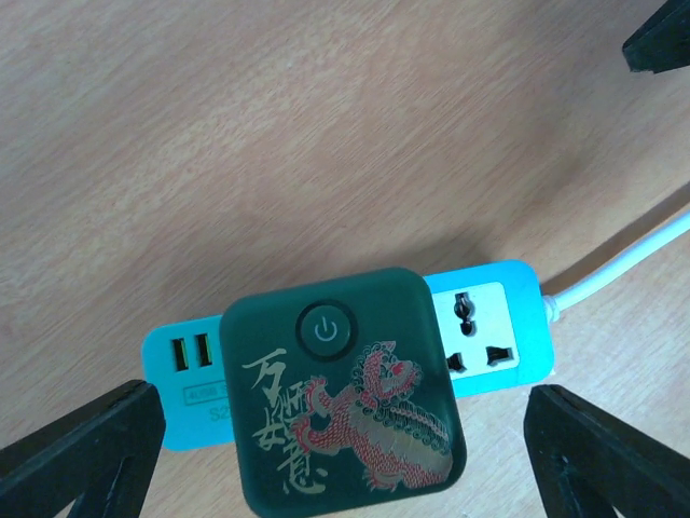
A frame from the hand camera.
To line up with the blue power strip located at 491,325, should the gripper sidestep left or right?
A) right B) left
A
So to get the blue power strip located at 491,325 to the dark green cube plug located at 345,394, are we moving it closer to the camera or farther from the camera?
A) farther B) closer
B
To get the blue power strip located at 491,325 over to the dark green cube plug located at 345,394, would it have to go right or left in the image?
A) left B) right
A
